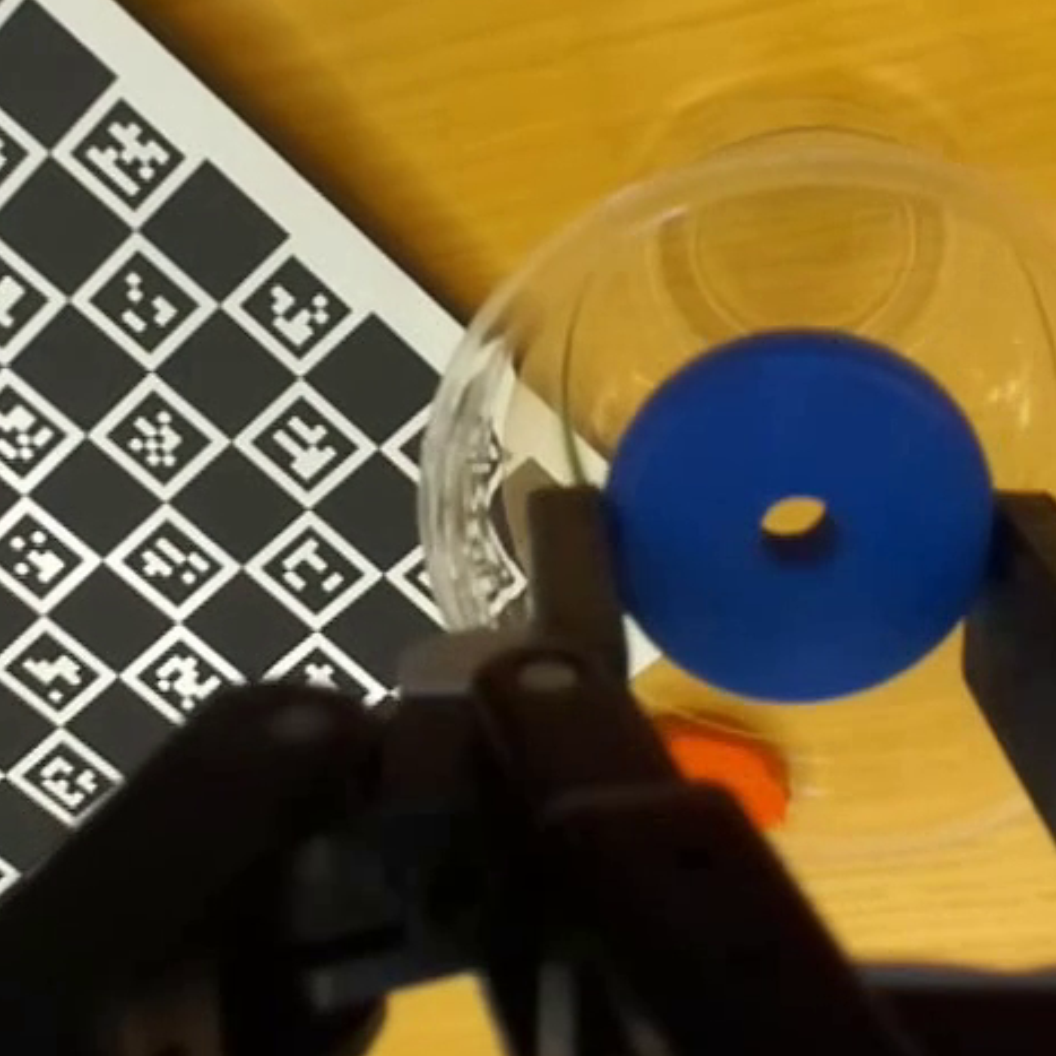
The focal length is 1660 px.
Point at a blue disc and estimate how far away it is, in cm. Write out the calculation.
Position in the image: (797, 494)
Opposite edges: (778, 331), (823, 696)
Apparent size = √((823 − 778)² + (696 − 331)²) = 368 px
True size ≈ 3.8 cm
Depth = focal length × true size / apparent size = 1660 × 3.8 / 368 = 17.1 cm
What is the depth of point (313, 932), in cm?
11.5
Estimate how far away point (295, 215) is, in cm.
29.3
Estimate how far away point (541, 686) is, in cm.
12.5
